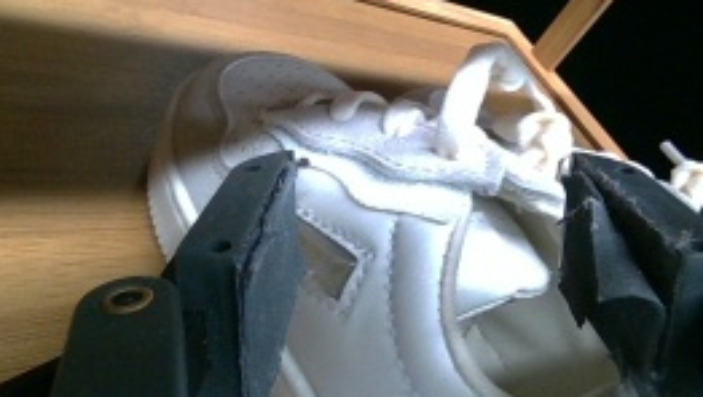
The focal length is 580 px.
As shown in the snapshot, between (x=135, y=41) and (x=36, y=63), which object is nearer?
(x=36, y=63)

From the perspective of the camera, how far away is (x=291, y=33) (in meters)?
0.26

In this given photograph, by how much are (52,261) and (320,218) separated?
0.07 metres

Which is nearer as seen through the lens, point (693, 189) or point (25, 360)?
point (25, 360)

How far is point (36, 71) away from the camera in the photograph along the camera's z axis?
0.565ft

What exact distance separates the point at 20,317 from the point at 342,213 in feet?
0.24

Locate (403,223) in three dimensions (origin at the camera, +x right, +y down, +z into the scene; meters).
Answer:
(0.009, 0.004, 0.101)

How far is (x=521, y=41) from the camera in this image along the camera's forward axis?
15.46 inches

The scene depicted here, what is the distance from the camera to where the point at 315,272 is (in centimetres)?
10.4

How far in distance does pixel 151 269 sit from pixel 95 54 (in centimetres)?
8.2

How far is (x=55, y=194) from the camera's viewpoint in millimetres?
149

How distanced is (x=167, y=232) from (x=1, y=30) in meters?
0.09

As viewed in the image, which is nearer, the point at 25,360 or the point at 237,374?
the point at 237,374

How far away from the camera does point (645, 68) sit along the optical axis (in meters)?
1.12

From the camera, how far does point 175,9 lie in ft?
0.74

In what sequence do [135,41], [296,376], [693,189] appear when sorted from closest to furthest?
[296,376], [693,189], [135,41]

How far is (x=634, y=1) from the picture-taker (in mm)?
1129

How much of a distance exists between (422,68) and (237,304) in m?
0.25

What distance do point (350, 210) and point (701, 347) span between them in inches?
2.28

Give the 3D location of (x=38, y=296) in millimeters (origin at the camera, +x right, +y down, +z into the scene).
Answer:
(-68, 21, 131)

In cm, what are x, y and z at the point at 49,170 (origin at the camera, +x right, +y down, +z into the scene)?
(-7.7, -0.7, 15.3)

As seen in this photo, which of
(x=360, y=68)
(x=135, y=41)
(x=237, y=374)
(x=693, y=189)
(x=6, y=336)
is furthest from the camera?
(x=360, y=68)

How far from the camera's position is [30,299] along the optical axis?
0.13 metres
